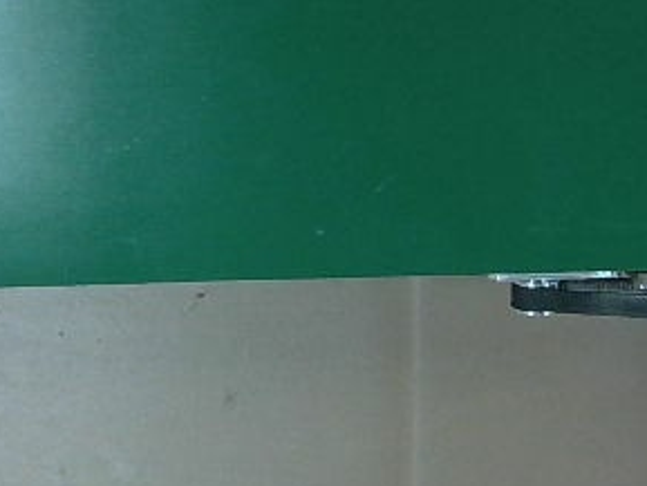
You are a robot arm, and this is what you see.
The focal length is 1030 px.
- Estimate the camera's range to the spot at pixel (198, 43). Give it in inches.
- 14.7 in
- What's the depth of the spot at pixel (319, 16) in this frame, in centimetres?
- 36.9 cm
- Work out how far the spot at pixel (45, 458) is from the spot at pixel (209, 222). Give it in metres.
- 0.180 m
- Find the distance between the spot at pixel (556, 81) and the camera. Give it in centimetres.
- 37.3 cm
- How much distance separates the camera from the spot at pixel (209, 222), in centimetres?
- 38.9 cm
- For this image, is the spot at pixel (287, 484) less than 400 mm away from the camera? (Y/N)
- N
